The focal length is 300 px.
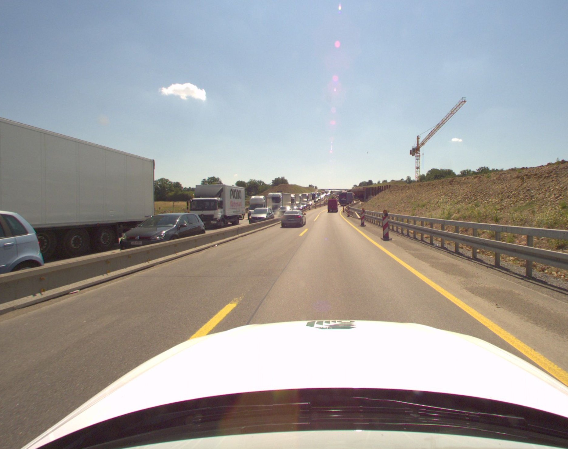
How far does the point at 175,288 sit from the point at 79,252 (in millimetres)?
7162

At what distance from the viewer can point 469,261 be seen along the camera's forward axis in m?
8.44

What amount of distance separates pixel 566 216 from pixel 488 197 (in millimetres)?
9592

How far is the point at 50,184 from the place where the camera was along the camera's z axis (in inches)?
404

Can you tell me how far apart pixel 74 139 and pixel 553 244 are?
17.7m

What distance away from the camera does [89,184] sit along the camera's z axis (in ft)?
38.5

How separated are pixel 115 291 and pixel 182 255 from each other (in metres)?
4.23

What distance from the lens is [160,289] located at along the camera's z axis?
20.6 feet

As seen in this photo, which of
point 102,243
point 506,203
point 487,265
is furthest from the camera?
point 506,203

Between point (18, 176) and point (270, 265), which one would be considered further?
point (18, 176)

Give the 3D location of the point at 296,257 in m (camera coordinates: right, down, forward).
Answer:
(0.48, 1.05, 9.69)

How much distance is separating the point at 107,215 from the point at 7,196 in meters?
3.66

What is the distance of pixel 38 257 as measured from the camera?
6.64 metres

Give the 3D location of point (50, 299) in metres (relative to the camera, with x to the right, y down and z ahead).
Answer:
(-4.00, 1.27, 5.93)

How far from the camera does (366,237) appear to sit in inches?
622

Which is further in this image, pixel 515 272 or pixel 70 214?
pixel 70 214

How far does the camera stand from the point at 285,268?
26.3 feet

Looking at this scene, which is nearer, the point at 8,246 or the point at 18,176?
the point at 8,246

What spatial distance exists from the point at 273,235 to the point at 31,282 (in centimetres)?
1299

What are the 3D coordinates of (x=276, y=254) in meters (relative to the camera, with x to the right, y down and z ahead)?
(-0.15, 1.03, 10.54)

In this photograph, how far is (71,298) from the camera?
242 inches

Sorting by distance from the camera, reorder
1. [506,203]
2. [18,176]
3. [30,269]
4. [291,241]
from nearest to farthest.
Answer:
1. [30,269]
2. [18,176]
3. [291,241]
4. [506,203]

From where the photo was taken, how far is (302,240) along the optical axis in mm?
14929
